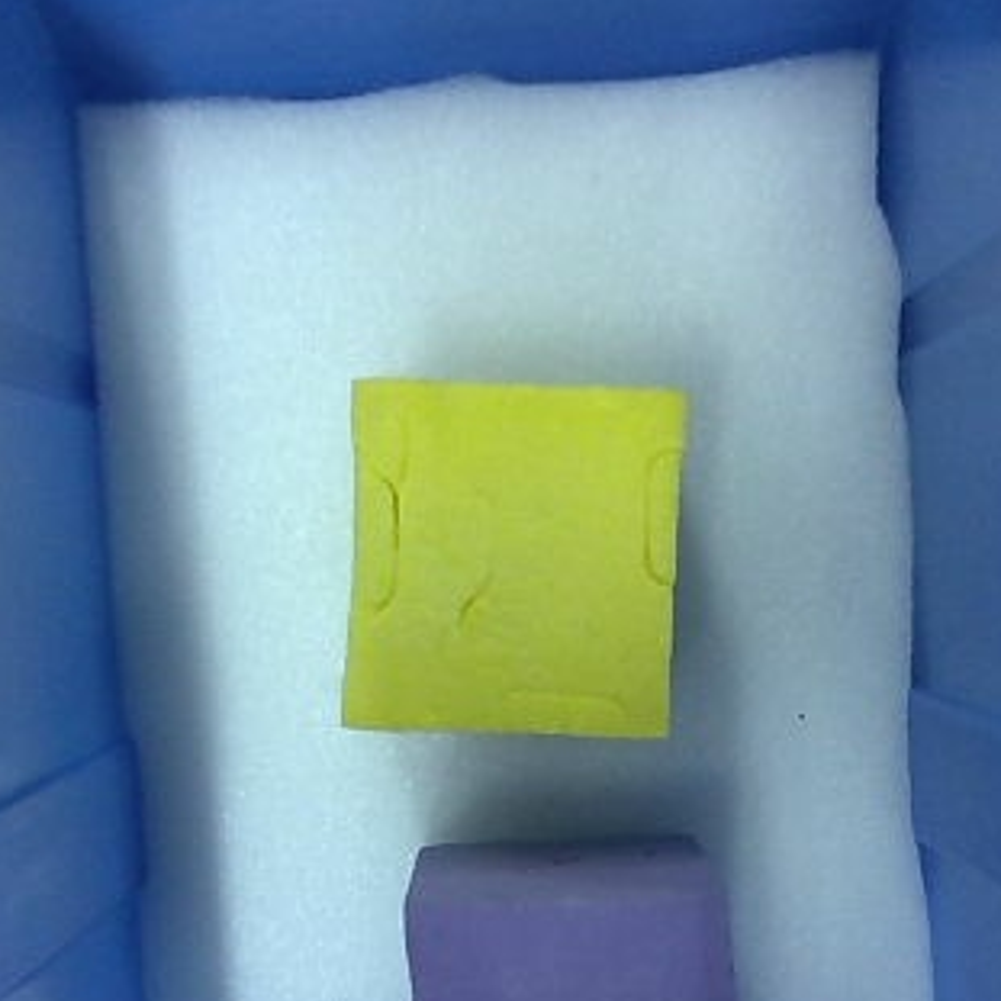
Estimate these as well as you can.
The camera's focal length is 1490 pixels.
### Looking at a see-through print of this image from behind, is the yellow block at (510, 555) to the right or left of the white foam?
left

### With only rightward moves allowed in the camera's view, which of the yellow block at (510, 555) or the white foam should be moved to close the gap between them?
the white foam

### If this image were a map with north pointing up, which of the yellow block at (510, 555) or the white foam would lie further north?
the yellow block

